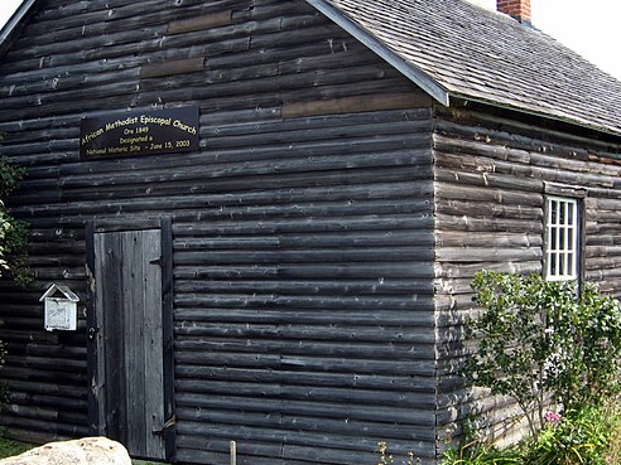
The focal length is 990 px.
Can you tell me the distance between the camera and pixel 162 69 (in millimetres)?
11161

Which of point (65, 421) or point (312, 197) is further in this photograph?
point (65, 421)

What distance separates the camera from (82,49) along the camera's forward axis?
11.9 metres

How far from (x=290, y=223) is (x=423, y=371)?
81.4 inches

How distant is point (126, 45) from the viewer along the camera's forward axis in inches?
453

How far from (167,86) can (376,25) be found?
257 centimetres

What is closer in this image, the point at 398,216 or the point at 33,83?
the point at 398,216

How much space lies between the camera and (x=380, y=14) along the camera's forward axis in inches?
427

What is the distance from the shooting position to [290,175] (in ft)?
33.6

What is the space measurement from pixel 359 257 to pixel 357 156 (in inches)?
39.6

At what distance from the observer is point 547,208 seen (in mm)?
11650

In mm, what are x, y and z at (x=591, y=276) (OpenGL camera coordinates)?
(3590, -563, -12641)

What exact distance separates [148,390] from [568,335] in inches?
185

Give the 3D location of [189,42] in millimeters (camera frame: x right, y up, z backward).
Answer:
(-1347, 2130, -10987)

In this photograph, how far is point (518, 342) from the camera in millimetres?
9723

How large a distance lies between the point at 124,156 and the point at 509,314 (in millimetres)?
4782

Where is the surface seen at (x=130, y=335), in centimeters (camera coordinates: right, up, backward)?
(-206, -118, -1134)

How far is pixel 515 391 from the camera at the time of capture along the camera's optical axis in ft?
31.5

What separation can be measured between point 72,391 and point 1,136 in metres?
3.28

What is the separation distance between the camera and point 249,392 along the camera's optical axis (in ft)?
34.3

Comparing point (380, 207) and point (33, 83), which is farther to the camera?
point (33, 83)
